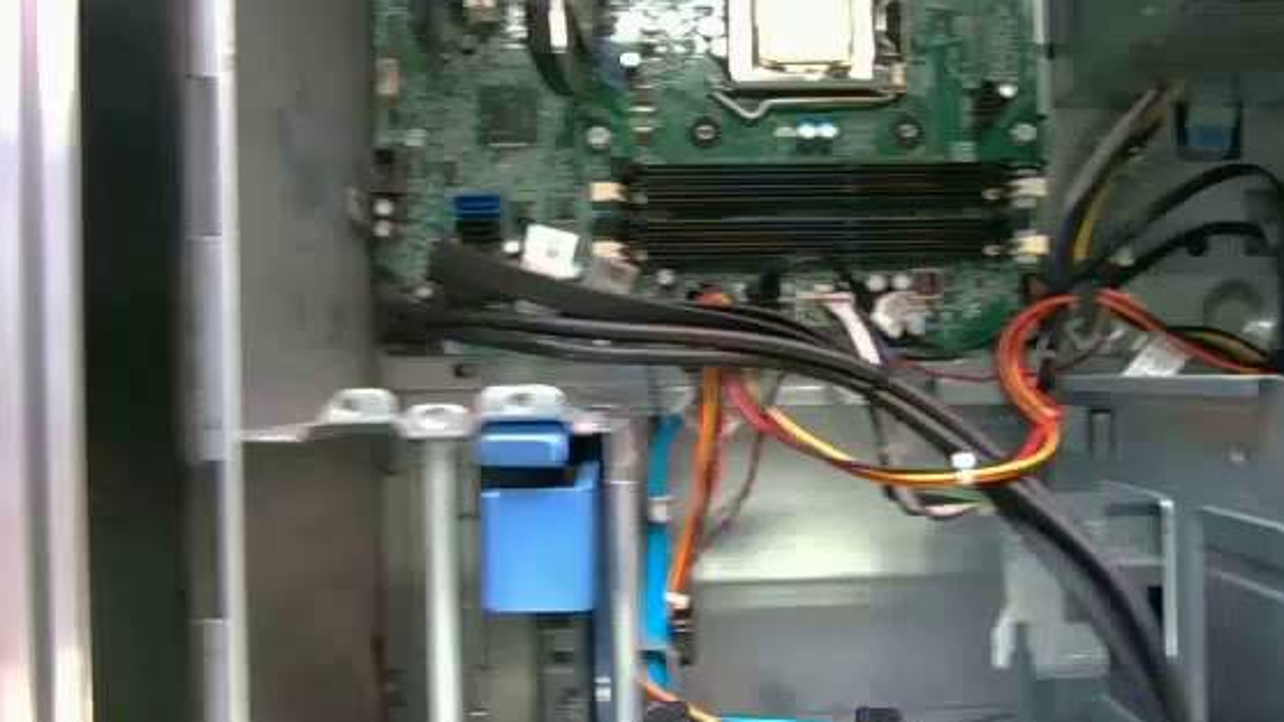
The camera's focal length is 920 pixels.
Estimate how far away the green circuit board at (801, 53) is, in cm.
34.2
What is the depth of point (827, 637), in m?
0.344
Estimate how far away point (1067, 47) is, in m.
0.341
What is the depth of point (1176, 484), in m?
0.250
